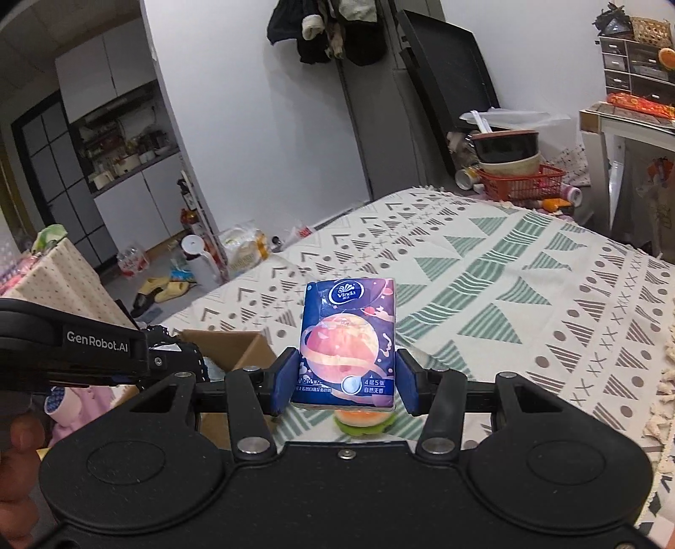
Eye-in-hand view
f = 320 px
For the blue tissue pack, the width is 0.043 m.
Of the blue tissue pack and the patterned cloth at (498, 288), the camera is closer to the blue tissue pack.
The distance from the camera to the cardboard box comes out to 0.354 m.
